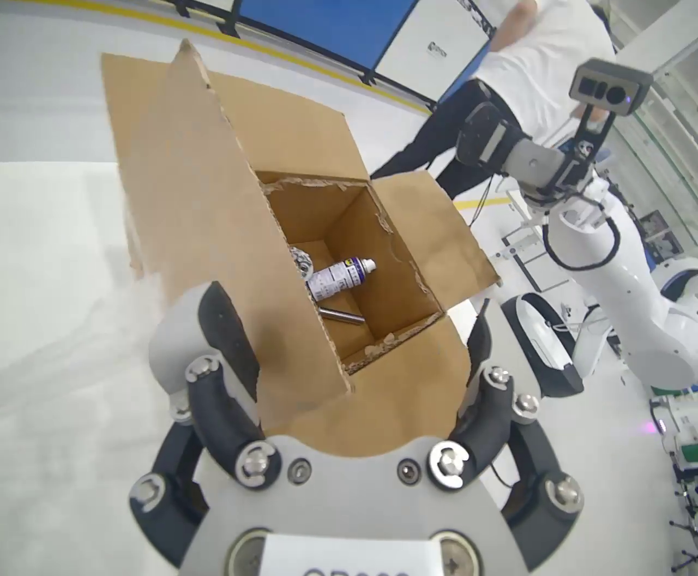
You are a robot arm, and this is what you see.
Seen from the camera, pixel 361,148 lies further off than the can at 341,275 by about 160.2 cm.
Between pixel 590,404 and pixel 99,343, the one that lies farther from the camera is pixel 590,404.
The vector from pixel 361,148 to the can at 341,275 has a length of 192.4 cm.
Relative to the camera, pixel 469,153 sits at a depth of 28.1 cm.
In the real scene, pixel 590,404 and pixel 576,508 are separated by 363.2 cm, point to point.
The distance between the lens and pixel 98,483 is 22.2 cm.
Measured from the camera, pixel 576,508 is 6.0 cm away.
